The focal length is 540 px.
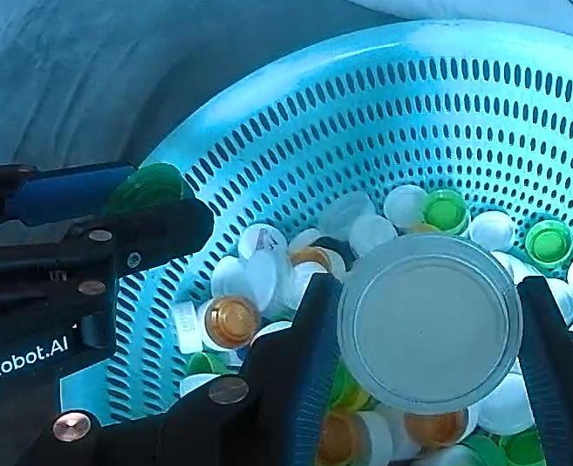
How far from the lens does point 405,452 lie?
0.246 meters

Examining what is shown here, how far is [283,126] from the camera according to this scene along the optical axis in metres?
0.348

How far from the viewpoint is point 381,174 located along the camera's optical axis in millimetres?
373

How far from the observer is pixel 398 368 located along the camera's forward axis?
0.358 ft

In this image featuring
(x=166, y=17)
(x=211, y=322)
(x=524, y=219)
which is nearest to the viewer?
(x=211, y=322)

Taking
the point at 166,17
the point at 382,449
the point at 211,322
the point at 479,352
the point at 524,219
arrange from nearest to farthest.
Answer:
the point at 479,352 < the point at 382,449 < the point at 211,322 < the point at 524,219 < the point at 166,17

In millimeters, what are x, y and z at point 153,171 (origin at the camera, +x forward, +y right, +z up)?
(197, -50, 21)

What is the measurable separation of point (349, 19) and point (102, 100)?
11.72 inches

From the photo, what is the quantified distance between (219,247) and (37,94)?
1.507 ft

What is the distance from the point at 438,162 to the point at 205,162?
0.517 feet

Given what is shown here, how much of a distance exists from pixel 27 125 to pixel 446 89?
53.2 cm

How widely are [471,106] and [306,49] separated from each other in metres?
0.114

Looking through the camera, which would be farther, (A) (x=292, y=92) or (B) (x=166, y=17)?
(B) (x=166, y=17)

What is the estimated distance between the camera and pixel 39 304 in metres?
0.113

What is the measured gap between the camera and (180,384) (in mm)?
299

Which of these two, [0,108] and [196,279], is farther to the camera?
[0,108]

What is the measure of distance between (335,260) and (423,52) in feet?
0.457

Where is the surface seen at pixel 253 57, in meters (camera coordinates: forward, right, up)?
(0.542, -0.039, 0.181)

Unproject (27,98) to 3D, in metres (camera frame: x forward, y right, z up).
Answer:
(0.660, -0.364, 0.164)

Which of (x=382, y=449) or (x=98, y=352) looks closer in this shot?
(x=98, y=352)

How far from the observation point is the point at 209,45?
0.580 meters

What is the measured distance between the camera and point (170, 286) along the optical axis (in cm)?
33.3

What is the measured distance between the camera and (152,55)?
1.997ft
